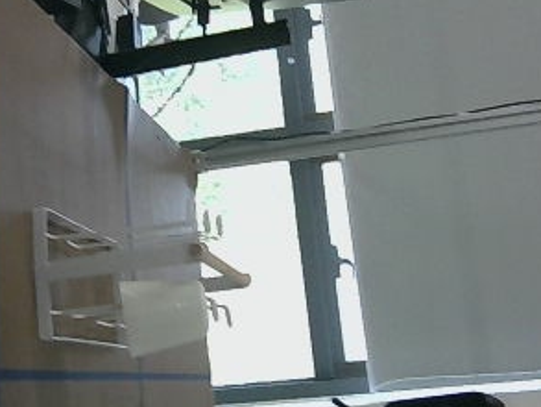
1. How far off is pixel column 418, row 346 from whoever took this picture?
263 centimeters
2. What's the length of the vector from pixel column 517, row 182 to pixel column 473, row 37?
49 centimeters
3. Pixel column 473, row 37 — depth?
280 centimeters
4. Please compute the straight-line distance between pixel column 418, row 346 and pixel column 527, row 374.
32 centimeters
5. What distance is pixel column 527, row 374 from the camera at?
257 centimeters
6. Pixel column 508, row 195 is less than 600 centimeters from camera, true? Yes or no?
yes
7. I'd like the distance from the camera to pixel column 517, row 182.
266 centimeters
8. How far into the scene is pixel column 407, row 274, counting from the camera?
267 centimeters
